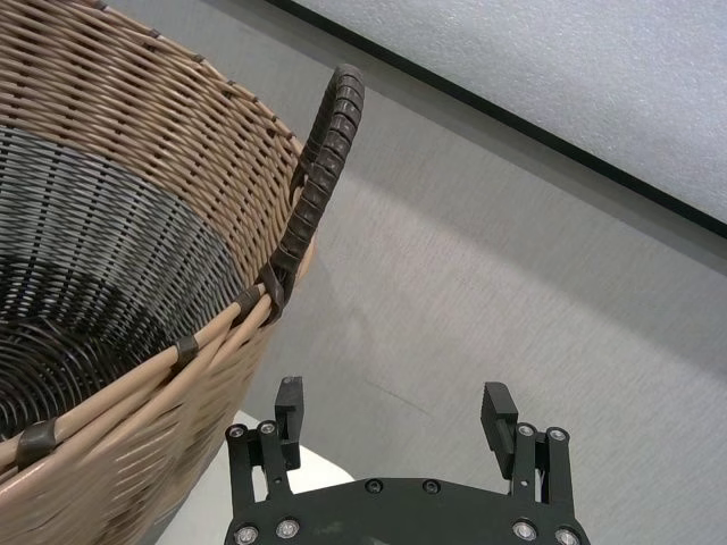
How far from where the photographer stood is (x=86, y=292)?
451 mm

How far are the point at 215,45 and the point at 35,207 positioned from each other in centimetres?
25.1

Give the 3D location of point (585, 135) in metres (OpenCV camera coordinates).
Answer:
(0.207, -0.130, 0.415)

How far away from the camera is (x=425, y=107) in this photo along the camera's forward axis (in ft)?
1.52

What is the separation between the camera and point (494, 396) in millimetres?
162

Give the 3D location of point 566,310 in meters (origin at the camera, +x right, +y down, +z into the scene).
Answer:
(0.227, 0.040, 0.499)

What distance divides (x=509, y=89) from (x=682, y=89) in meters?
0.14

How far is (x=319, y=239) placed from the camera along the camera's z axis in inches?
21.31

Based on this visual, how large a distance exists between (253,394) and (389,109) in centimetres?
43.2

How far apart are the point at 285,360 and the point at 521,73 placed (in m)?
0.44

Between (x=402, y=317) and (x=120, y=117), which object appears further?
(x=402, y=317)

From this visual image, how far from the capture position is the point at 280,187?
13.22 inches

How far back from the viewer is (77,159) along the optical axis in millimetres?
399

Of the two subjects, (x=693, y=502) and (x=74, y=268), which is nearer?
(x=74, y=268)

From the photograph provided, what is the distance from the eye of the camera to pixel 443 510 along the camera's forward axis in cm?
10.6

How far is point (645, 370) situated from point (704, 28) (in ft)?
1.11

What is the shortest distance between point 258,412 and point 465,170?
1.472 ft

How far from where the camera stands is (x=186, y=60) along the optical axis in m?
0.40

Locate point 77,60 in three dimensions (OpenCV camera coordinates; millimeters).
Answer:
(-236, -177, 366)

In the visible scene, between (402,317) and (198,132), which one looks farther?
(402,317)

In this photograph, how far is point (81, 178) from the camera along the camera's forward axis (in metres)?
0.41
